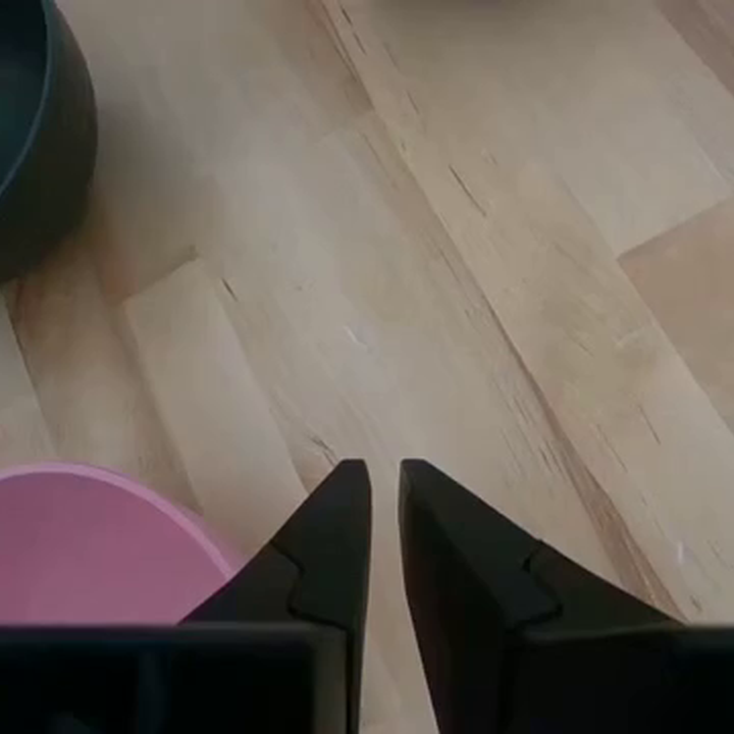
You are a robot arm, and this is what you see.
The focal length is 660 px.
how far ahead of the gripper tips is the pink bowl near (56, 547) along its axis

0.096 m.

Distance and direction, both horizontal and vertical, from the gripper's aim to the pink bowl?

0.105 m left, 0.081 m down.

